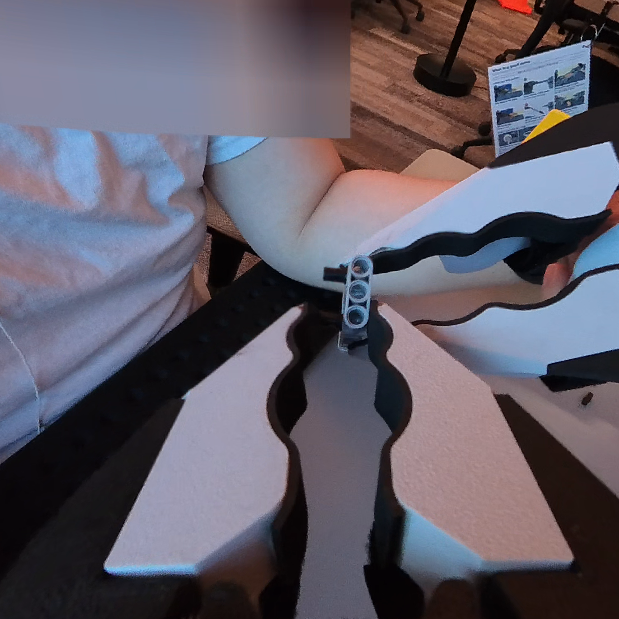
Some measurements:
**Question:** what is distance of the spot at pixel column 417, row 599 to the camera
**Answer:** 26.7 cm.

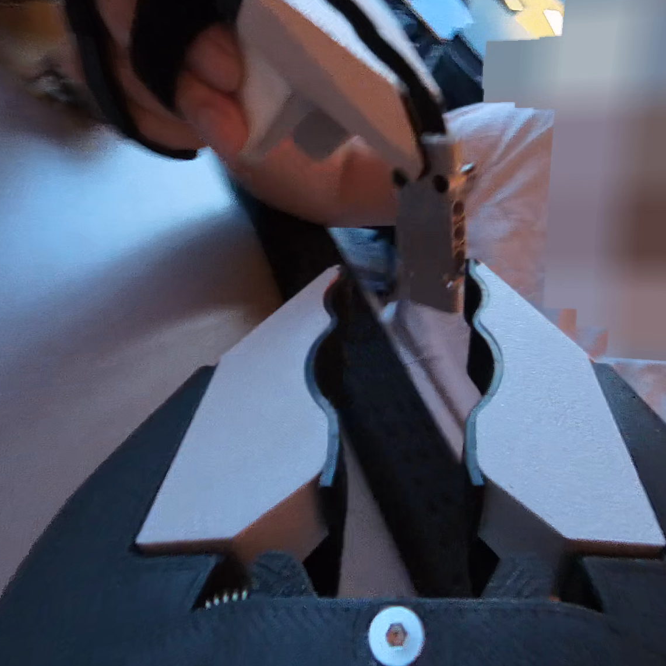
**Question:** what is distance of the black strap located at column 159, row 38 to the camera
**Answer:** 15.0 cm.

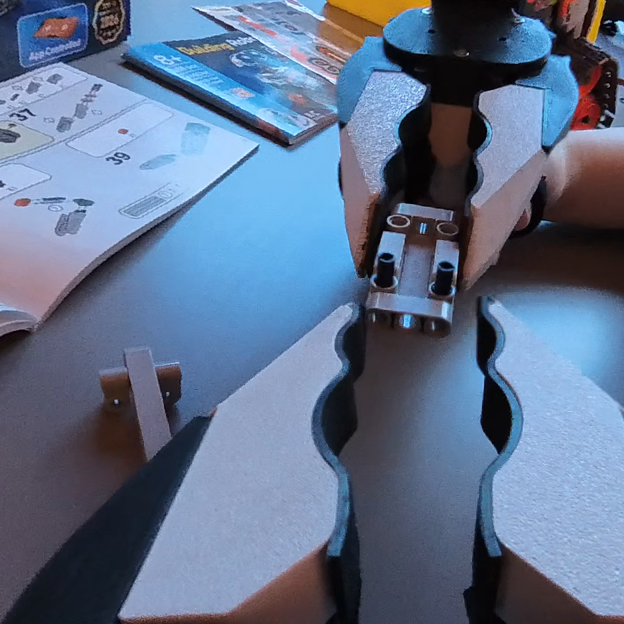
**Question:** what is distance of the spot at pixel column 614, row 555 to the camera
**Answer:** 6.0 cm.

